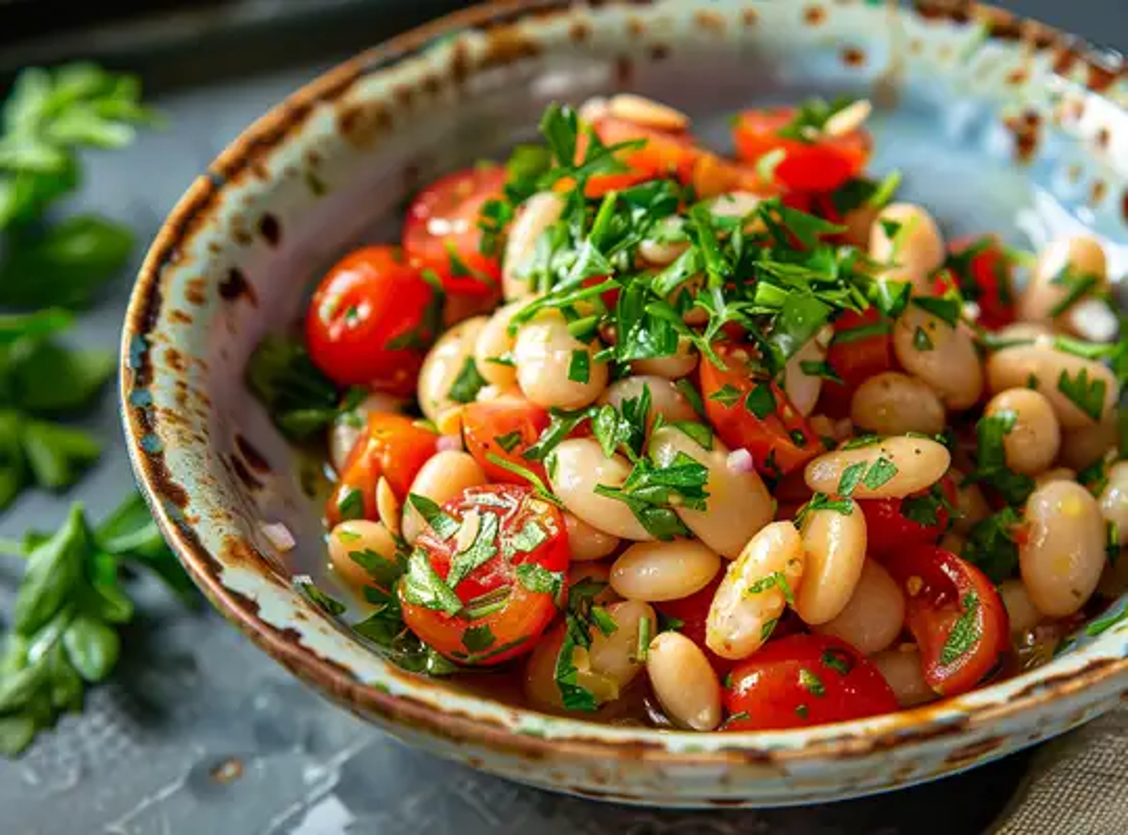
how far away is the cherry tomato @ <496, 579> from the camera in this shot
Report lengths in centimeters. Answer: ~23.7 centimeters.
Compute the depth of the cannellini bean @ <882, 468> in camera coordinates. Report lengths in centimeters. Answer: ~24.0 centimeters.
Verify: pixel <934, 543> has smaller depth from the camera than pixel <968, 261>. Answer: Yes.
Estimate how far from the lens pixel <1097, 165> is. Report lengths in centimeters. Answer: ~29.4 centimeters.
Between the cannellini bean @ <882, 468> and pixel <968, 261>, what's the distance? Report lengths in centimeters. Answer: ~6.2 centimeters.
